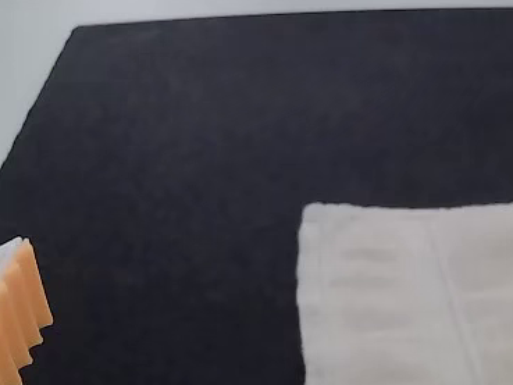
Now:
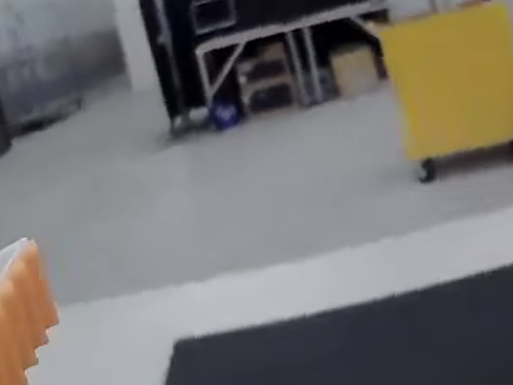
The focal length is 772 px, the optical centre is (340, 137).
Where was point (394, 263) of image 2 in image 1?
out of view
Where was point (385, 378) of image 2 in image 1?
[278, 83]
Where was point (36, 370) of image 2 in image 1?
out of view
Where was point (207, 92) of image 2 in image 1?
out of view
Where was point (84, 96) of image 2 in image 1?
out of view
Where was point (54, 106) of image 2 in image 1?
out of view
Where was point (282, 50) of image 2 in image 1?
out of view
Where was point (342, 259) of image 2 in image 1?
out of view
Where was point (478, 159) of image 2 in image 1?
out of view
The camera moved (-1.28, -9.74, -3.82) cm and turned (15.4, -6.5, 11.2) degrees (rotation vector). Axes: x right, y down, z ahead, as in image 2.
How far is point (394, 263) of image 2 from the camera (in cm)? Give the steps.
Match in image 1: out of view, so can't triangulate
Depth by eye ≈ 104.3 cm
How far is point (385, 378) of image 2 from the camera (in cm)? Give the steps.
Match in image 1: (278, 83)
Lens distortion: too large to triangulate
Depth by eye ≈ 73.7 cm
